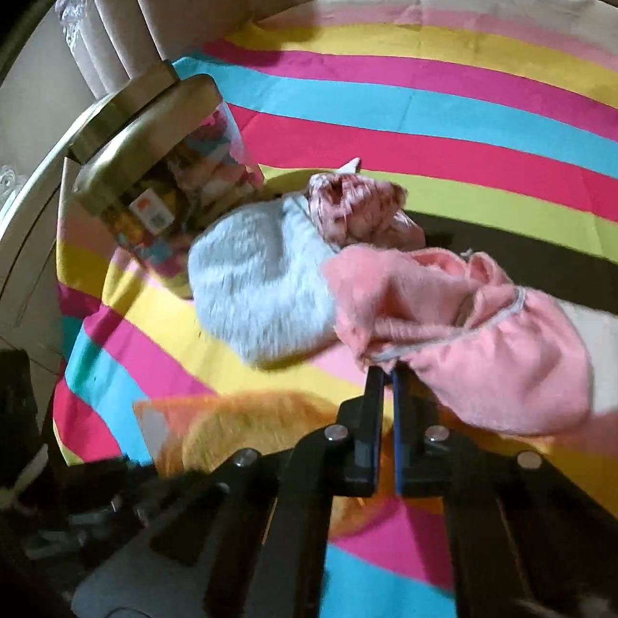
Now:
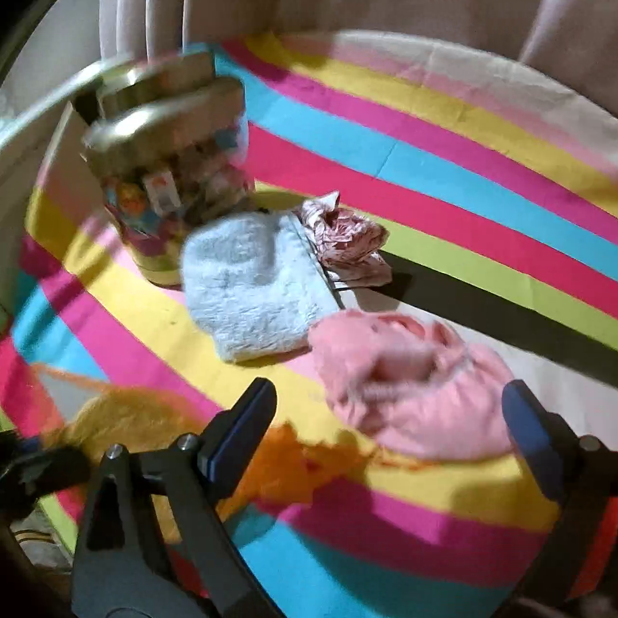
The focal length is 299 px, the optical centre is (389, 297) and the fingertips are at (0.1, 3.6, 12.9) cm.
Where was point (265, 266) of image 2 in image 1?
[274, 259]
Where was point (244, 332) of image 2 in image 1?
[257, 337]
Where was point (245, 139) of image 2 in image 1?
[235, 132]
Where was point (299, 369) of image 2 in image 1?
[328, 368]
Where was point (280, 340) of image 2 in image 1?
[298, 339]
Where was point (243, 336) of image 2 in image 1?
[257, 341]
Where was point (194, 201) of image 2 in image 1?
[191, 210]
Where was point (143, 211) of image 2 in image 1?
[141, 234]
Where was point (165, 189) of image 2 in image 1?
[151, 208]
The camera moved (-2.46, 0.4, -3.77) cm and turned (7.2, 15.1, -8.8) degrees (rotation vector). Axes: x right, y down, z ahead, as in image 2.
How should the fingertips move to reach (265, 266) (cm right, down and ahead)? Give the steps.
Match in image 1: (274, 259)
Lens distortion: small
Corrected for the turn = (274, 259) rotated by (-7.2, -15.1, 8.8) degrees = (179, 268)
Disparity in x = 179 - 265 = -86 px
Pixels from centre = 179 - 389 = -210 px
Depth = (focal length * move right - pixels from centre * move ahead) / disparity = (299 * (-2.46) - (-210) * (-3.77)) / (-86) = (-735.54 - 791.7) / (-86) = -1527.24 / (-86) = 17.8 cm
Right of the camera: about -7.8 cm
Down from the camera: about -2.0 cm
From the fingertips = (right, down, depth) - fingertips = (-7.8, -2.0, 17.8) - (0.1, 3.6, 12.9) = (-7.9, -5.6, 4.9) cm
Would the fingertips close on that exact spot? no
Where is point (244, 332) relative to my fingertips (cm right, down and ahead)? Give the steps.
Match in image 1: (257, 337)
Lens distortion: large, but it has little effect on this depth
Corrected for the turn = (257, 337) rotated by (-7.2, -15.1, 8.8) degrees = (134, 355)
Disparity in x = 134 - 244 = -110 px
Pixels from centre = 134 - 389 = -255 px
Depth = (focal length * move right - pixels from centre * move ahead) / disparity = (299 * (-2.46) - (-255) * (-3.77)) / (-110) = (-735.54 - 961.35) / (-110) = -1696.89 / (-110) = 15.4 cm
Right of the camera: about -8.1 cm
Down from the camera: about 2.0 cm
From the fingertips = (right, down, depth) - fingertips = (-8.1, 2.0, 15.4) - (0.1, 3.6, 12.9) = (-8.2, -1.6, 2.5) cm
Would the fingertips close on that exact spot? no
